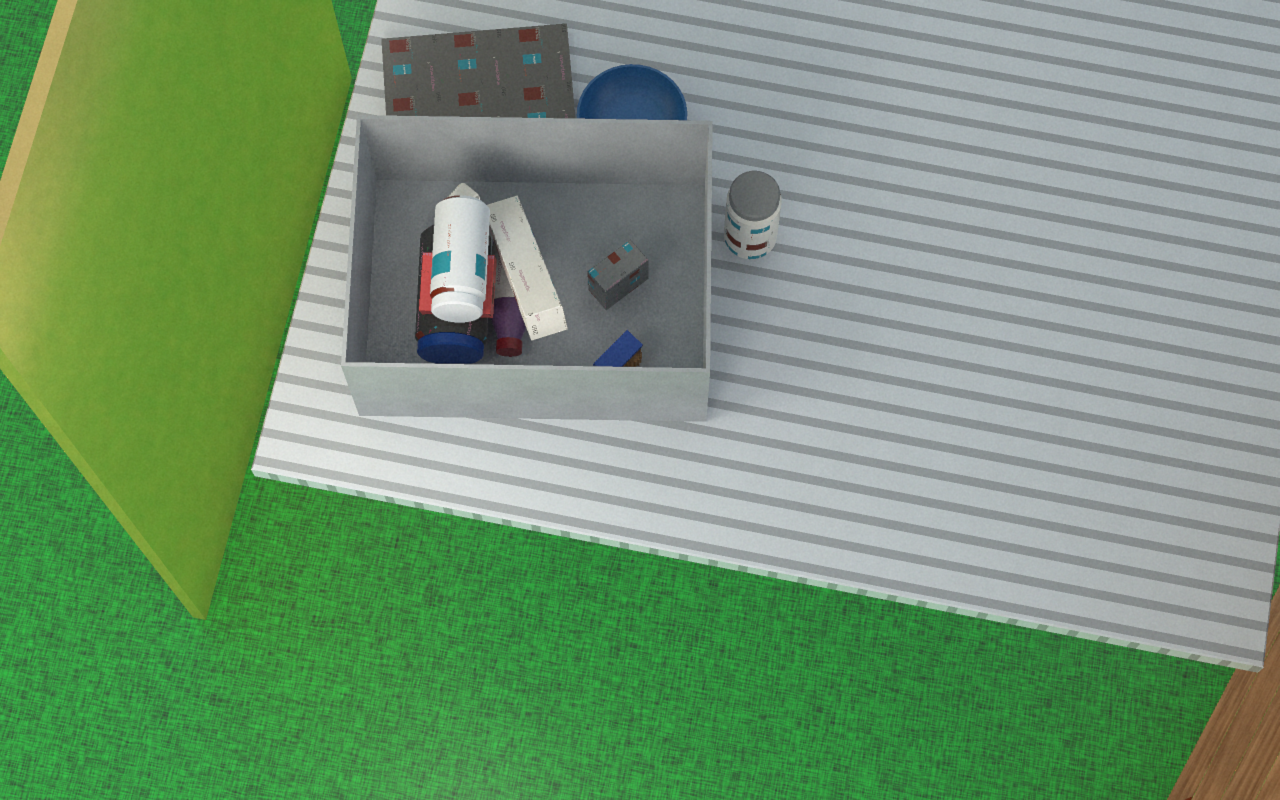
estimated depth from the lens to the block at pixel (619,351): 2.68 m.
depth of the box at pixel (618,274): 2.69 m.
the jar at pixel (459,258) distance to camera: 2.59 m.
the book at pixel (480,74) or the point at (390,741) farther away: The point at (390,741).
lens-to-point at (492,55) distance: 2.84 m.
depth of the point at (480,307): 2.59 m.
